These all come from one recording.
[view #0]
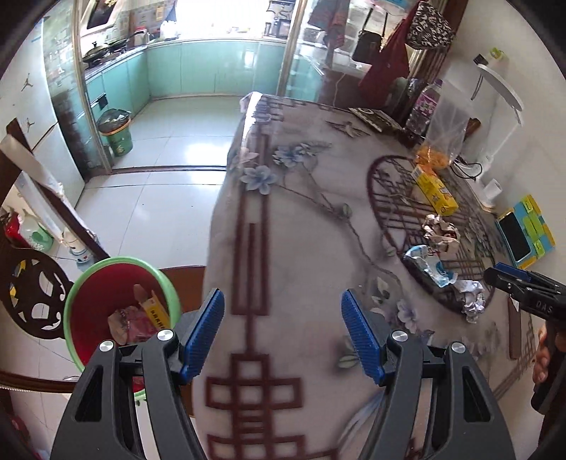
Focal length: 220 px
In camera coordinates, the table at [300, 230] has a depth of thirty centimetres.
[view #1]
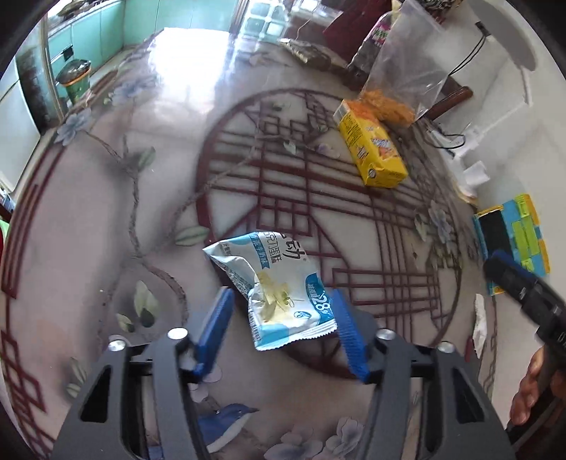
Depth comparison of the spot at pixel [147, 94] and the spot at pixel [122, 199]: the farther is the spot at pixel [147, 94].
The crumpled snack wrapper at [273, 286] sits sixteen centimetres from the camera.
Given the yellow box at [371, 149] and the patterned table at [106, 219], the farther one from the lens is the yellow box.
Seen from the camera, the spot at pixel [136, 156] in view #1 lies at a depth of seventeen centimetres.
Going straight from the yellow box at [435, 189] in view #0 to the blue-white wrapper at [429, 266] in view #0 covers twenty centimetres.
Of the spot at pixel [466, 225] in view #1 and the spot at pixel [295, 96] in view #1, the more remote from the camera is the spot at pixel [466, 225] in view #1.
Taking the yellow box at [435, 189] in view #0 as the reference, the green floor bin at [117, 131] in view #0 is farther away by seventy-four centimetres.
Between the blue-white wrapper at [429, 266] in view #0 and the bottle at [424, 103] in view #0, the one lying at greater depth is the bottle.
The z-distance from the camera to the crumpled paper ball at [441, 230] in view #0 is thirty centimetres.
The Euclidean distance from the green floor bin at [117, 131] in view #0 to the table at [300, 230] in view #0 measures one hundred seventy-three centimetres.
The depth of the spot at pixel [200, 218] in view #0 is one hundred fifteen centimetres.
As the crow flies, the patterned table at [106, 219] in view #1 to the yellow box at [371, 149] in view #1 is twenty-nine centimetres.
